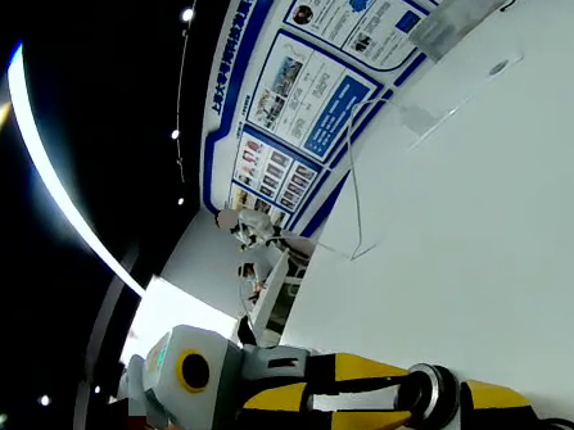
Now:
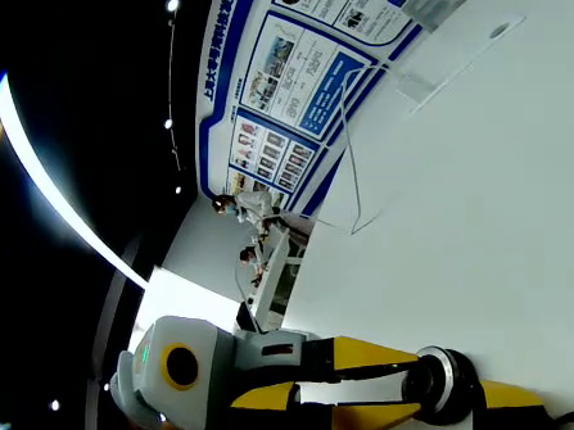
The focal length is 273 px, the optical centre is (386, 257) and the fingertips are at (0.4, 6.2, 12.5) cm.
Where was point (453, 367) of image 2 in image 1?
[439, 382]
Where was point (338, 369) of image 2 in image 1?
[339, 380]
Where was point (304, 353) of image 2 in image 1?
[308, 366]
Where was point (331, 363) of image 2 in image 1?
[333, 375]
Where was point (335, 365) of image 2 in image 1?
[336, 377]
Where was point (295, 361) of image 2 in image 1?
[300, 373]
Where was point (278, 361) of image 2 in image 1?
[283, 372]
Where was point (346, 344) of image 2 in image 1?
[346, 359]
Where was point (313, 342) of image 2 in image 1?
[317, 356]
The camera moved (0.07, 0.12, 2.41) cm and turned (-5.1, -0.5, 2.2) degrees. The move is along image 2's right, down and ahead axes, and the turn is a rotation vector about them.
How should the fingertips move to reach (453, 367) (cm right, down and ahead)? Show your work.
Match in image 1: (439, 382)
Lens distortion: too large to triangulate
Depth ≈ 12.2 cm
Right of the camera ≈ 3.3 cm
Down from the camera ≈ 5.4 cm
From the fingertips = (right, down, depth) - fingertips = (3.3, 5.4, 12.2) - (0.4, 6.2, 12.5) = (2.9, -0.8, -0.3) cm
Between the fingers? maybe
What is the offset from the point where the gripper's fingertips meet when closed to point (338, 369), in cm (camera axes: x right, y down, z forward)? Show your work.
Match in image 1: (339, 380)
Lens distortion: too large to triangulate
Depth ≈ 13.8 cm
Right of the camera ≈ -2.6 cm
Down from the camera ≈ 6.1 cm
From the fingertips = (right, down, depth) - fingertips = (-2.6, 6.1, 13.8) - (0.4, 6.2, 12.5) = (-3.0, -0.1, 1.3) cm
Between the fingers? maybe
